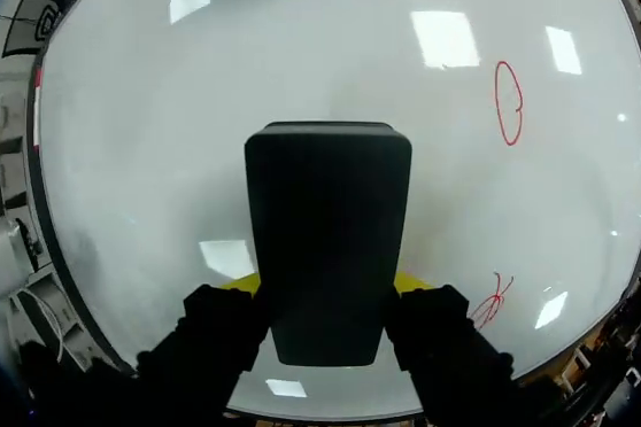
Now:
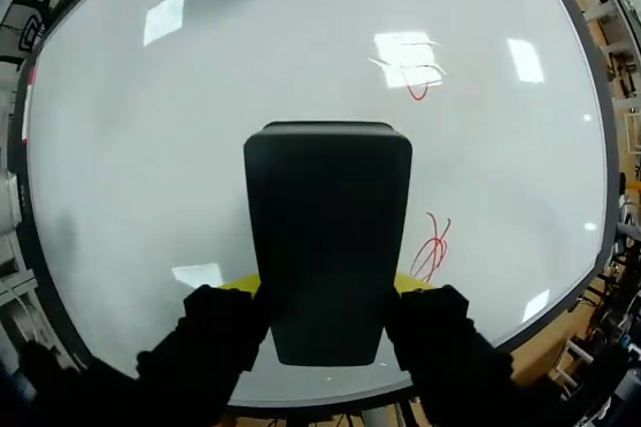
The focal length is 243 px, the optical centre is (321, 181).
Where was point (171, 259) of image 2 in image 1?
hidden
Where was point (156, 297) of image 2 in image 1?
hidden
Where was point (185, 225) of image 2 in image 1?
[220, 274]
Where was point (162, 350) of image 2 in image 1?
on the gripper
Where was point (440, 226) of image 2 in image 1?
[501, 284]
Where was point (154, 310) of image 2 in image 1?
hidden
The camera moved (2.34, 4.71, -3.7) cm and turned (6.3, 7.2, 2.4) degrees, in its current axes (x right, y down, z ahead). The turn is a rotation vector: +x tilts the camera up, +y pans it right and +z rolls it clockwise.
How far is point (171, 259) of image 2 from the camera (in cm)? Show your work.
In image 1: hidden, so can't triangulate
Depth by eye: about 16.7 cm
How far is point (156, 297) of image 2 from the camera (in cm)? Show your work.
In image 1: hidden, so can't triangulate
Depth by eye: about 17.0 cm
